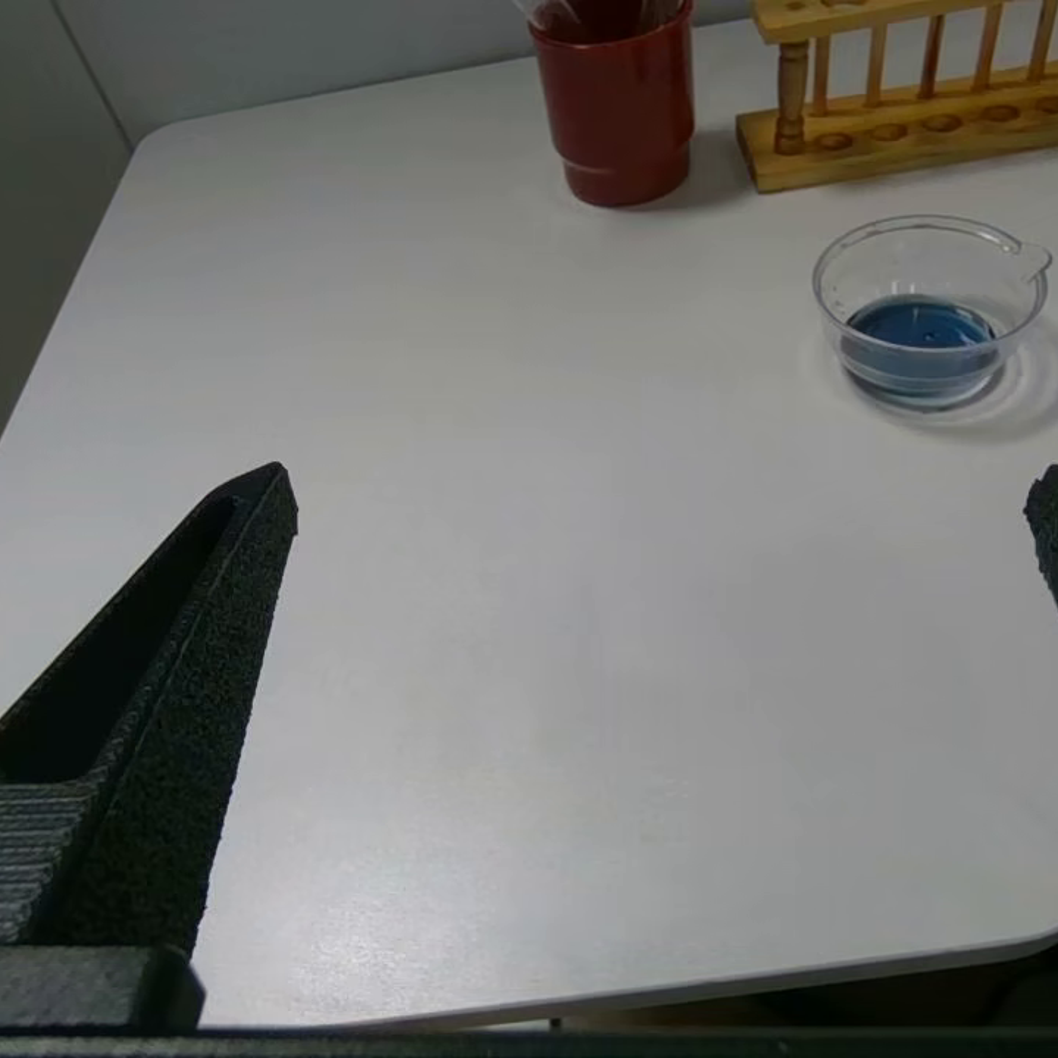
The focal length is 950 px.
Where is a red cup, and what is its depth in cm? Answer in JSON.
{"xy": [617, 105], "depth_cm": 46.6}
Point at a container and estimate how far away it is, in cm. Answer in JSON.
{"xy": [929, 312], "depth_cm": 40.9}
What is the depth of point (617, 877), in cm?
27.8
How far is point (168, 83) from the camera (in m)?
0.65
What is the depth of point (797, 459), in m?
0.37
